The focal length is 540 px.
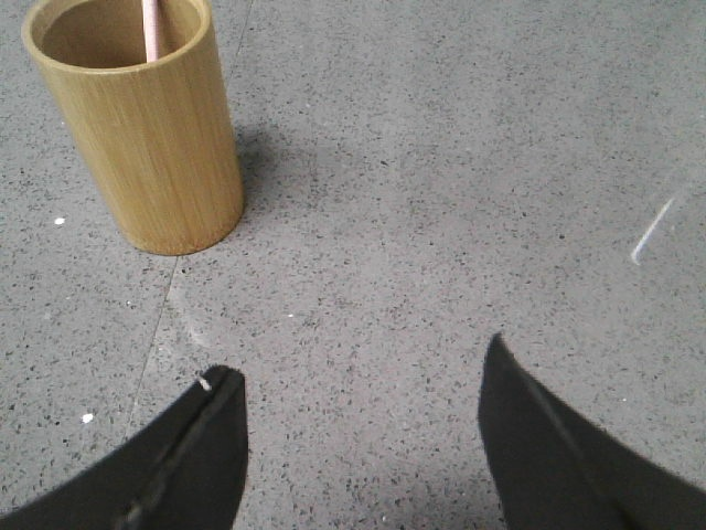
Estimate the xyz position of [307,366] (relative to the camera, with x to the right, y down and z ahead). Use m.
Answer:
(-0.023, 0.061, 0.292)

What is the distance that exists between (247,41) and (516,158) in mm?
245

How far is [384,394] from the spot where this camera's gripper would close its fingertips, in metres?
0.17

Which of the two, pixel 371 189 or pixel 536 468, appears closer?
pixel 536 468

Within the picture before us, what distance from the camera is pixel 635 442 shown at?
272 millimetres

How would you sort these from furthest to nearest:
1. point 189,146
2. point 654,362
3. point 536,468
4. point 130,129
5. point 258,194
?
point 258,194 > point 654,362 > point 189,146 > point 130,129 > point 536,468

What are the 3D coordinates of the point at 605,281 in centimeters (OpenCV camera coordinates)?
(15.3, 1.7, 32.8)

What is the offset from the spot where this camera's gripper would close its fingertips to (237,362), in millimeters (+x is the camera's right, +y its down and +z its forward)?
(-63, 27, 175)

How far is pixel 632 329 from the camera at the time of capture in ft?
1.02

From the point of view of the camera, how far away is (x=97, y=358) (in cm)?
29.2

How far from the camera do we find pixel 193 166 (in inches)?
11.06

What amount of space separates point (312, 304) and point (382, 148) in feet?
0.45

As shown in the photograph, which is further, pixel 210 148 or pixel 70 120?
pixel 210 148

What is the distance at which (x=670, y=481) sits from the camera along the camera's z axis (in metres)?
0.07

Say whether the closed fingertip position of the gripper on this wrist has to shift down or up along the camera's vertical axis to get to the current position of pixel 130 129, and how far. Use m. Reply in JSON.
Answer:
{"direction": "up", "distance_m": 0.087}

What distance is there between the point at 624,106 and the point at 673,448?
0.27 meters

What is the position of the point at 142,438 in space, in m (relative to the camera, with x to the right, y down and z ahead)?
(-0.032, 0.029, 0.084)

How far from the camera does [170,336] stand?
30.0 cm

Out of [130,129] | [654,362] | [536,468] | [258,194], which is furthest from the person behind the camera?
[258,194]

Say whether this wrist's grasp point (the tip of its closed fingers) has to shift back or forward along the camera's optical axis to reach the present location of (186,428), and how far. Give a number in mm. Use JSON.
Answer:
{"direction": "back", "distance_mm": 31}

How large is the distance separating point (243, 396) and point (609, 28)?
50.4cm

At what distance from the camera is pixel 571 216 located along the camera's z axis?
1.171 ft

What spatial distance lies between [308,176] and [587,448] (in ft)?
1.02

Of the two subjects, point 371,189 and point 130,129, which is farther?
point 371,189

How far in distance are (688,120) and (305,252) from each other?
31.3cm

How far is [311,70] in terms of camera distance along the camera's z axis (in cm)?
44.1

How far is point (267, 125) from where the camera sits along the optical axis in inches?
15.82
